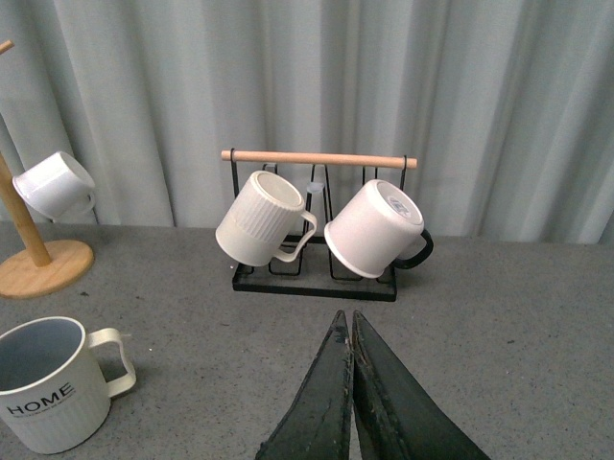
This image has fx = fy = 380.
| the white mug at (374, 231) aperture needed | 0.111 m |
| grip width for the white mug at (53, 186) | 0.084 m |
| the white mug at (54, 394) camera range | 0.303 m |
